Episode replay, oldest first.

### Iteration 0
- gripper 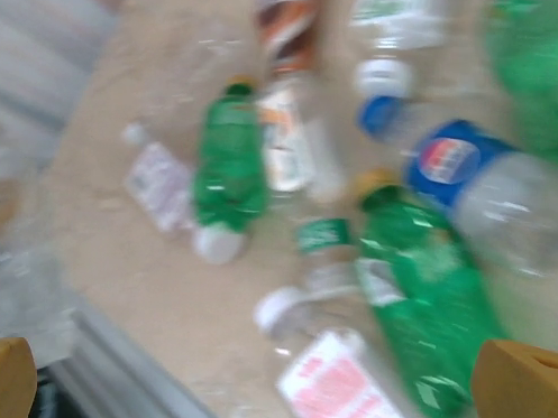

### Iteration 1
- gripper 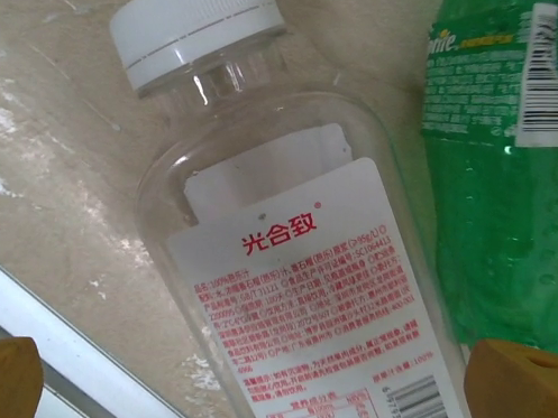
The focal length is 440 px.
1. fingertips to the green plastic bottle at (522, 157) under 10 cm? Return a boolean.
True
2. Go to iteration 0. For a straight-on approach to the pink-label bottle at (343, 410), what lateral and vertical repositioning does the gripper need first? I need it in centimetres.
5.1 cm right, then 14.8 cm down
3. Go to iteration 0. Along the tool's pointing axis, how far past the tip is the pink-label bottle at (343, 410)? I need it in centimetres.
Around 10.2 cm
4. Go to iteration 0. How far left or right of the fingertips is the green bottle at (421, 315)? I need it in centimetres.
9.4 cm right
